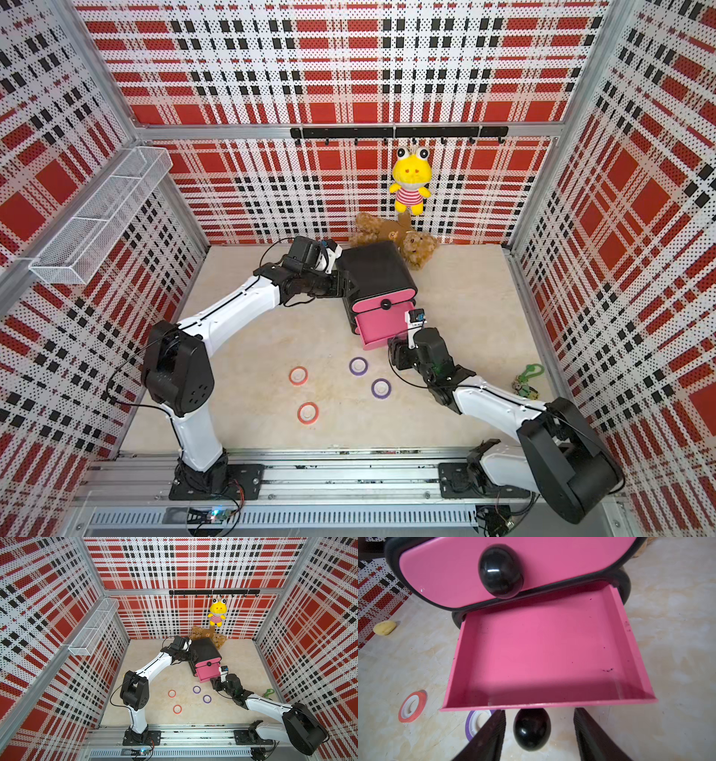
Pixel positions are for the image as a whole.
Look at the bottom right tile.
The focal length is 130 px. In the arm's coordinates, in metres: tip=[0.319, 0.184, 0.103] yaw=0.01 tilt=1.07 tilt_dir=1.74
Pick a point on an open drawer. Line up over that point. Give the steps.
Open drawer: at (629, 645)
Going straight down, the gripper lands at: (538, 718)
Offset right in the picture ≈ 0.075 m
Offset up in the picture ≈ 0.045 m
Picture right, in the arm's axes = (cos(yaw), sin(yaw)) = (cos(0.01), sin(0.01)) = (1.000, 0.010)
Picture up, in the arm's axes = (-sin(yaw), cos(yaw)) = (-0.010, 1.000)
Move = offset right × picture right + offset up × picture up = 0.075 × (1.000, 0.010) + 0.045 × (-0.010, 1.000) = (0.075, 0.046) m
Goal = tip + move = (0.319, 0.184) + (0.075, 0.046) = (0.394, 0.230) m
Distance to move = √(0.075² + 0.046²) = 0.088 m
Lined up before moving (within 0.02 m)? 0.088 ≥ 0.02, so no
